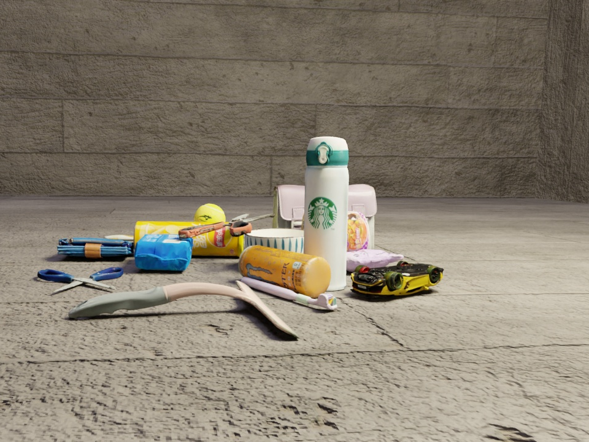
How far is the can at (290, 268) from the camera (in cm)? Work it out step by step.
Opposite edges: (241, 253), (330, 281)
Real size across the line of sight: about 13.8 cm
Size in pixels = sqrt((330 - 241)^2 + (281 - 253)^2) = 93 px
Focal length: about 560 px
Distance from the camera = focal length * real size / size in pixels = 560 * 13.8 / 93 = 83.1 cm
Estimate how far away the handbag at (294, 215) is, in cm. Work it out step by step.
Opposite edges: (272, 209), (375, 217)
Real size across the line of sight: about 20.6 cm
Size in pixels = sqrt((375 - 272)^2 + (217 - 209)^2) = 103 px
Distance from the camera = focal length * real size / size in pixels = 560 * 20.6 / 103 = 112.0 cm
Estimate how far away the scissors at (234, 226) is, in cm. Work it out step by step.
Opposite edges: (180, 229), (273, 216)
Real size across the line of sight: about 17.2 cm
Size in pixels = sqrt((273 - 180)^2 + (229 - 216)^2) = 94 px
Distance from the camera = focal length * real size / size in pixels = 560 * 17.2 / 94 = 102.5 cm
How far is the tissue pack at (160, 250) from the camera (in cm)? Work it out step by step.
Opposite edges: (134, 252), (191, 254)
Real size across the line of sight: about 10.1 cm
Size in pixels = sqrt((191 - 134)^2 + (254 - 252)^2) = 57 px
Distance from the camera = focal length * real size / size in pixels = 560 * 10.1 / 57 = 99.2 cm
